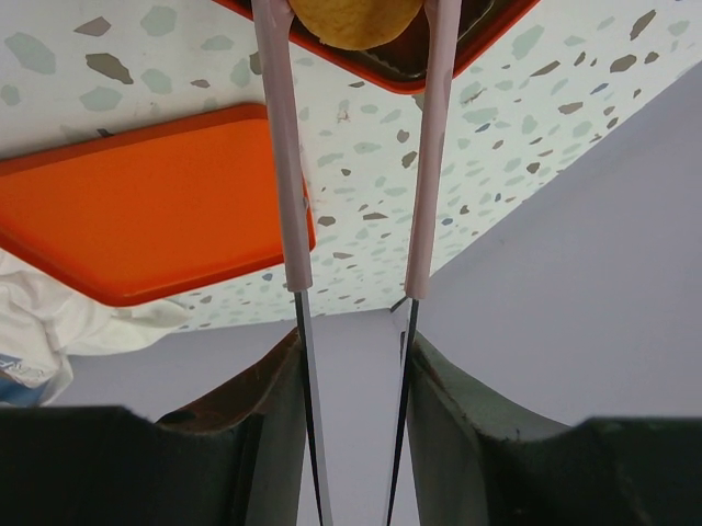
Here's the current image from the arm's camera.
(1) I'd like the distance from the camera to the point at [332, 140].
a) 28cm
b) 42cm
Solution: a)
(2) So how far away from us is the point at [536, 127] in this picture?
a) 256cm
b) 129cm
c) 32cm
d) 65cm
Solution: c)
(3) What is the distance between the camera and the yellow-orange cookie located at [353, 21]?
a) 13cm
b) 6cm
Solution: a)
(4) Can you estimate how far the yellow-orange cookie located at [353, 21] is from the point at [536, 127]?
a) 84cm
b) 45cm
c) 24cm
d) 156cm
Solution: c)
